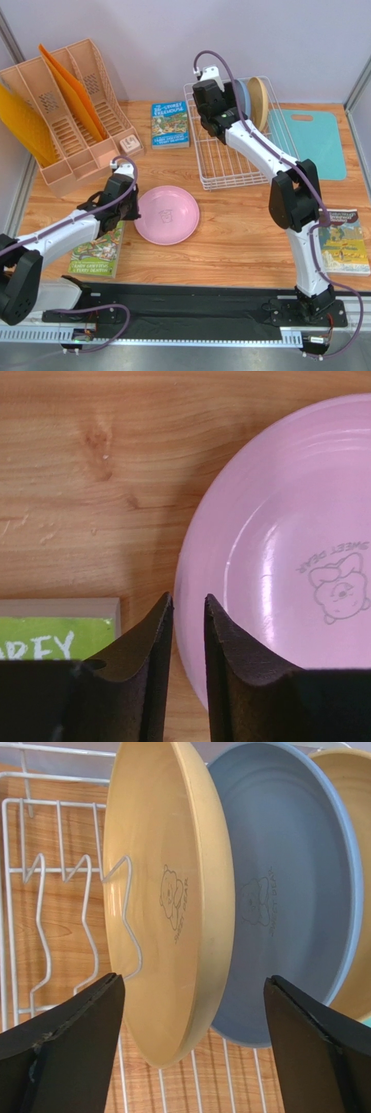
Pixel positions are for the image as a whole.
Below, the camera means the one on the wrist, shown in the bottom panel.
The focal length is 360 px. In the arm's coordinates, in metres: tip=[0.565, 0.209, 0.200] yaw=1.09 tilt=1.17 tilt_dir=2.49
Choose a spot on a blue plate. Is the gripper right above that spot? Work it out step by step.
Blue plate: at (292, 909)
Spot straight below the gripper: (190, 981)
Gap right in the picture ≈ 0.066 m
Gap up in the picture ≈ 0.046 m
Picture right, in the arm's axes = (cos(yaw), sin(yaw)) = (cos(1.09), sin(1.09)) = (0.462, 0.887)
Picture up, in the arm's axes = (-sin(yaw), cos(yaw)) = (-0.887, 0.462)
Move = gap right × picture right + gap up × picture up = 0.066 × (0.462, 0.887) + 0.046 × (-0.887, 0.462) = (-0.010, 0.080) m
Target = tip + move = (0.565, 0.209) + (-0.010, 0.080) = (0.555, 0.289) m
Length of the move = √((-0.010)² + 0.080²) = 0.081 m
Lined up (within 0.02 m)? 0.081 ≥ 0.02, so no
